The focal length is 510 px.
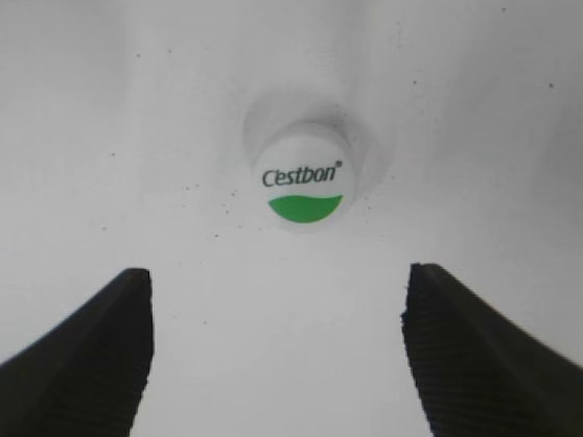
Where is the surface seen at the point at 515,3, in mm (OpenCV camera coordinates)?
(52, -50, 118)

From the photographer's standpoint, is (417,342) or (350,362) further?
(350,362)

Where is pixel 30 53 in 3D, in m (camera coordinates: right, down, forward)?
(-0.070, -0.045, 0.137)

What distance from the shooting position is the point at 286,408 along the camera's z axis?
17.2 cm

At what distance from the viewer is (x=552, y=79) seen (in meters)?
0.124

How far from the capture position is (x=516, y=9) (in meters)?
0.119

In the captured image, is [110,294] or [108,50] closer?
[110,294]

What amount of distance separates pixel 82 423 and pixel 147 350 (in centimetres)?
3.4

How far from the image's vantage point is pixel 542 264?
14.2 centimetres

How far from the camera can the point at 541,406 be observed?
2.70 inches

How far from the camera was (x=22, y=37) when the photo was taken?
0.136 meters

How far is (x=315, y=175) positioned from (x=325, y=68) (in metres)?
0.027

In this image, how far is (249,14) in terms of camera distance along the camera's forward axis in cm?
12.6

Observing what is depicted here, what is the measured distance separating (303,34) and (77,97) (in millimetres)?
64

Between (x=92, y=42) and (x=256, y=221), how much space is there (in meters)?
0.065

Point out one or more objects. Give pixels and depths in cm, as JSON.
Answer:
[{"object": "cap", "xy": [304, 178], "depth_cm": 12.9}]

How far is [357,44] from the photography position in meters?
0.126

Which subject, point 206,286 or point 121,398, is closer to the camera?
point 121,398
